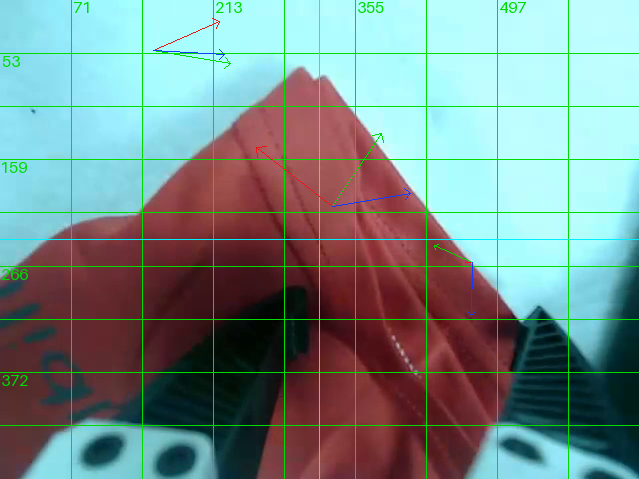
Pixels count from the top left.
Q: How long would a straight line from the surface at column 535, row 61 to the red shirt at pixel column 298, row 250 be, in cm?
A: Around 6.9 centimeters, point to point.
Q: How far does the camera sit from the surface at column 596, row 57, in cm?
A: Its depth is about 9.8 centimeters.
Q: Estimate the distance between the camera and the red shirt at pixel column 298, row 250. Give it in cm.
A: I'd estimate 11.5 centimeters.
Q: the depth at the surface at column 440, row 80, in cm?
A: 10.2 centimeters from the camera.
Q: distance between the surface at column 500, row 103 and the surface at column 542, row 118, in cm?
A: approx 1.0 centimeters
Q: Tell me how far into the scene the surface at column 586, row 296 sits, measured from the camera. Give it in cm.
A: 12.2 centimeters from the camera.
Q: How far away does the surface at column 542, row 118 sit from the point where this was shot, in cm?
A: It's about 10.4 centimeters away.
